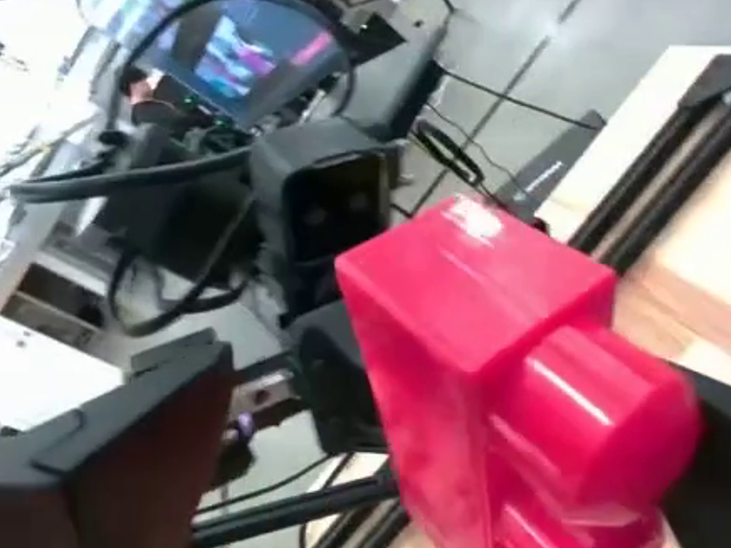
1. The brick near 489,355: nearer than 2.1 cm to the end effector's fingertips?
no
